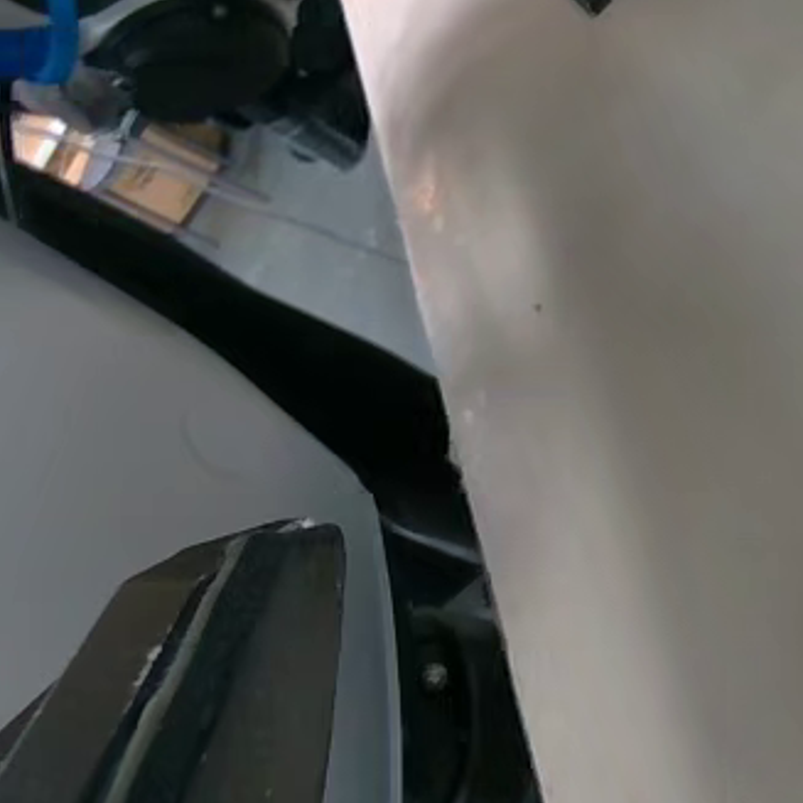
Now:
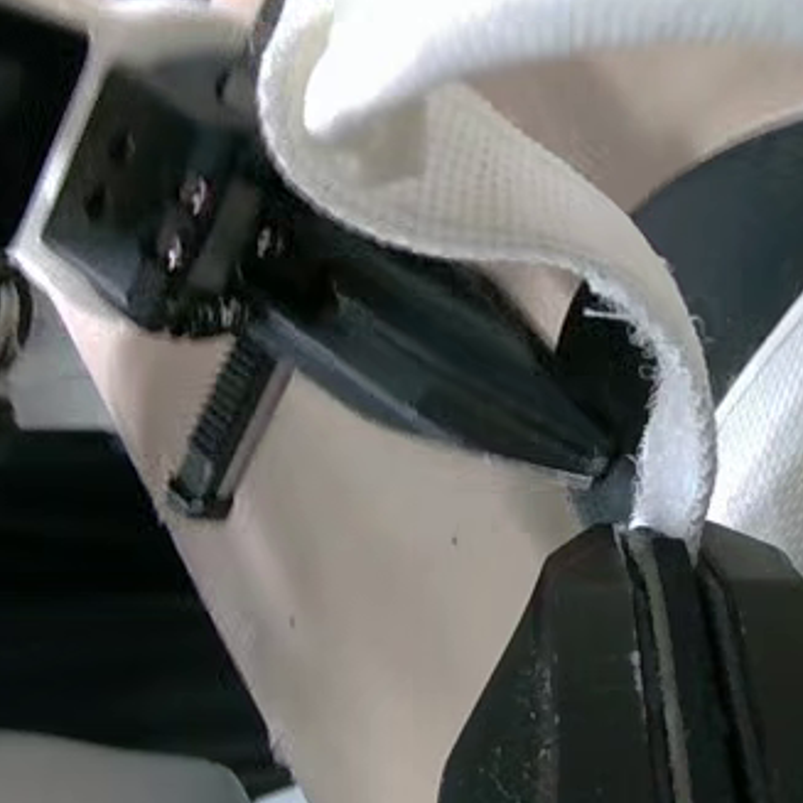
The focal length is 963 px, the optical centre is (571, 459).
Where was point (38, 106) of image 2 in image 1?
out of view
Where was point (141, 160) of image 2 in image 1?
out of view
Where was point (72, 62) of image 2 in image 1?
out of view
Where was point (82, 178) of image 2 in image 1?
out of view
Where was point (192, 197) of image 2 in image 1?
out of view
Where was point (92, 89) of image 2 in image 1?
out of view
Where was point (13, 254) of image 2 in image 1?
out of view
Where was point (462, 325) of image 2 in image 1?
out of view
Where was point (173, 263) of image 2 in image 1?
out of view
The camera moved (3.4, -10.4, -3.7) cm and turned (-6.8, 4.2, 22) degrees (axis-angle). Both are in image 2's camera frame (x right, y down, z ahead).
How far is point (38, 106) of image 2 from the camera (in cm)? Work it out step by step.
Match in image 1: out of view, so can't triangulate
Depth by eye ≈ 13.9 cm
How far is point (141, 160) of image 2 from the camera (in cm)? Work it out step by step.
Match in image 1: out of view, so can't triangulate
Depth by eye ≈ 15.0 cm
